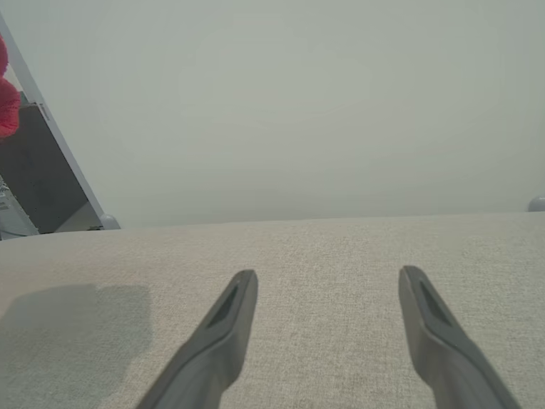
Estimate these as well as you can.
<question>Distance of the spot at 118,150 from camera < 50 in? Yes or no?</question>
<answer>Yes</answer>
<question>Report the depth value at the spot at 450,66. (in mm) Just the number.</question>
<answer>498</answer>
